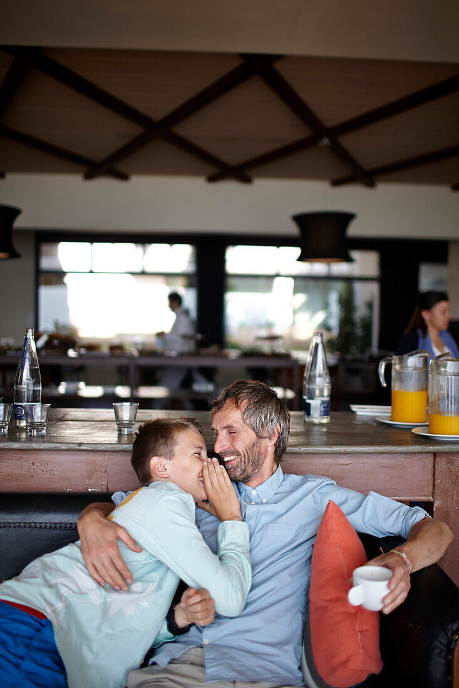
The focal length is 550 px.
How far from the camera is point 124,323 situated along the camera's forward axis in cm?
877

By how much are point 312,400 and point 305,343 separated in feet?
22.1

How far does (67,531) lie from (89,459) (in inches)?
9.2

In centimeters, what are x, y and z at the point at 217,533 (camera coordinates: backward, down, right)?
(-140, 48, -3)

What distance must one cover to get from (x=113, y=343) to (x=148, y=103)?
456 cm

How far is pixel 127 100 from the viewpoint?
4.77 metres

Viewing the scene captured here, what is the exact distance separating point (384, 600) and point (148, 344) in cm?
772

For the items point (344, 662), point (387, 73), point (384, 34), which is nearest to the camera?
point (344, 662)

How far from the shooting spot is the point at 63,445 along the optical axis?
67.1 inches

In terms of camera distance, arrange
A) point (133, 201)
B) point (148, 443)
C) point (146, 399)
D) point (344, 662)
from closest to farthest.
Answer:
point (344, 662) < point (148, 443) < point (146, 399) < point (133, 201)

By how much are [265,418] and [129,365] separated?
4.03 m

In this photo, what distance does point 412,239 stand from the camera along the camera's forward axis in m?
7.86

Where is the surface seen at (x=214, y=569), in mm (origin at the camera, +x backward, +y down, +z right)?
(-1219, 502, -33)

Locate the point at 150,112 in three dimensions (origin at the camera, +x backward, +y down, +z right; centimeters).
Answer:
(-503, -213, -72)

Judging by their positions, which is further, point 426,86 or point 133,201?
point 133,201

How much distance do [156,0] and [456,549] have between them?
122 inches

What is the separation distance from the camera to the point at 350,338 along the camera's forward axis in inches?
352

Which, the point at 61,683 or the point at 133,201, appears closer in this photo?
the point at 61,683

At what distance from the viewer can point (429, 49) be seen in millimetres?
3438

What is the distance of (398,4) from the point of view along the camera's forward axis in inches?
120

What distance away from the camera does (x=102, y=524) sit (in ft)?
4.27

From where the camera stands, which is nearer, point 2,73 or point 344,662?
point 344,662

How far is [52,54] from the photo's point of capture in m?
4.02
